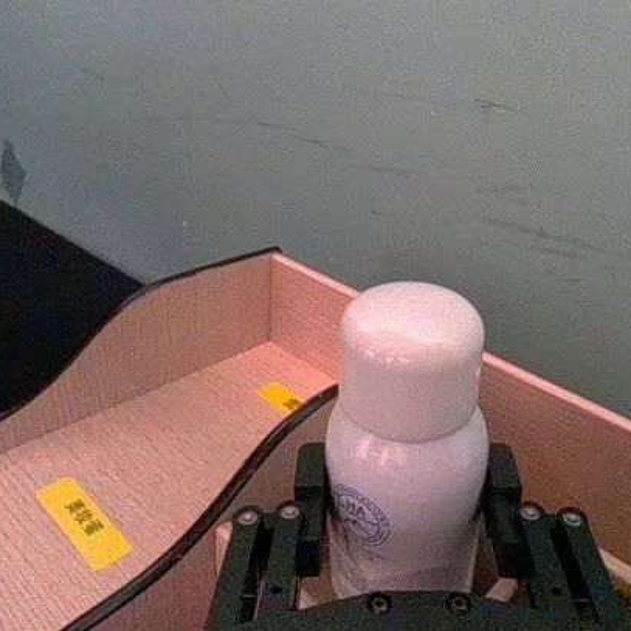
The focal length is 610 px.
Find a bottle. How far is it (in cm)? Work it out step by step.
Location: (406, 434)
Endpoints: (325, 441), (487, 437)
Apparent size = sqrt((487 - 325)^2 + (441 - 437)^2) = 162 px
Physical size ≈ 3.8 cm
Distance = focal length * physical size / apparent size = 610 * 3.8 / 162 = 14.3 cm
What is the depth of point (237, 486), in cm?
20.5
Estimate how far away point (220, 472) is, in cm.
25.4
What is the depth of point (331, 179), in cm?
40.1
